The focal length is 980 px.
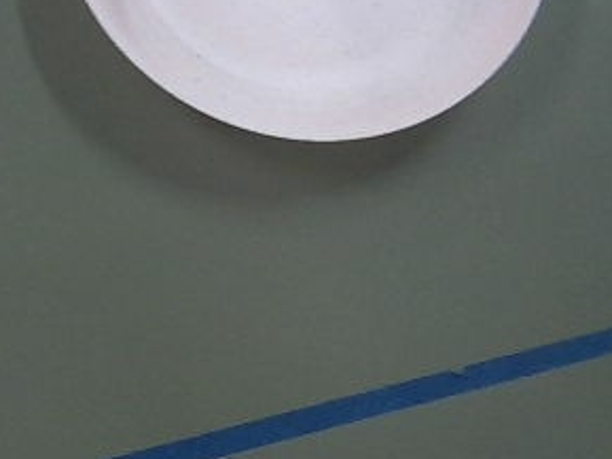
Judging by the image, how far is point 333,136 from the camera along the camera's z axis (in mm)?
374

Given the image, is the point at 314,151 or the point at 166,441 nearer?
the point at 166,441

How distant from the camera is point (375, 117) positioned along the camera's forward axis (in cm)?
38.5

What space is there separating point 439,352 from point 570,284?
0.063 m

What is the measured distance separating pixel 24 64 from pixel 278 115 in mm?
102

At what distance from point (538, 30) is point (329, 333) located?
0.522ft

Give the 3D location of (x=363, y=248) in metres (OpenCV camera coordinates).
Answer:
(0.022, 0.007, 0.396)

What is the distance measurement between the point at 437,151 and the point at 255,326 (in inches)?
4.13

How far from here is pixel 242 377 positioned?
0.377 meters

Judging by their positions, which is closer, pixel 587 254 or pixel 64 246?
pixel 64 246

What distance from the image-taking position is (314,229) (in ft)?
1.287

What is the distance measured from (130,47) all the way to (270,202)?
82 millimetres

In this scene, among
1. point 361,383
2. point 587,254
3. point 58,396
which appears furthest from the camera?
point 587,254

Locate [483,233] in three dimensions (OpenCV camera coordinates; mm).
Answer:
(72, 2, 408)

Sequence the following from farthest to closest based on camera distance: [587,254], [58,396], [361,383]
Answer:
[587,254]
[361,383]
[58,396]

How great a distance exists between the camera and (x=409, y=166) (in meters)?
0.405

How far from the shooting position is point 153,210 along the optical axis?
0.379 m

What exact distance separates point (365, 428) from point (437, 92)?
0.134 meters

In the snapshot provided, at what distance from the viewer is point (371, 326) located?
39.2 cm

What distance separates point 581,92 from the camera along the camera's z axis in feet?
1.402

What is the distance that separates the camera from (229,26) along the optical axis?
391 mm

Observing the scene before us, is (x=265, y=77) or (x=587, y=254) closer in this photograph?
(x=265, y=77)

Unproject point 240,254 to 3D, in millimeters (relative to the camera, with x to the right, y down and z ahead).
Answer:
(-26, 10, 384)
